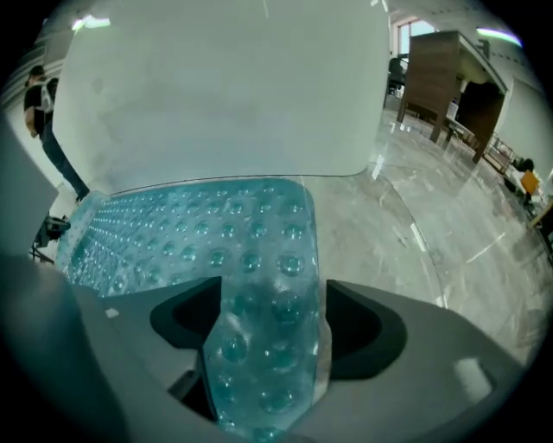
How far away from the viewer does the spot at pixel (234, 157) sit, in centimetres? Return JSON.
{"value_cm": 22.3}
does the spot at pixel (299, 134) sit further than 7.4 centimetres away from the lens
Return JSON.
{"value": true}
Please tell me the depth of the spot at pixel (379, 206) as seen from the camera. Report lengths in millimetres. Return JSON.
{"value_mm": 172}
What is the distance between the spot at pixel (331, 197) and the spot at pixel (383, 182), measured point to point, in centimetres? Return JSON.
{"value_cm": 13.0}
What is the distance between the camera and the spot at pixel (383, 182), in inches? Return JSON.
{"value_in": 8.1}
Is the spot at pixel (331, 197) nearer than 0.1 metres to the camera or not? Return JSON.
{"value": false}
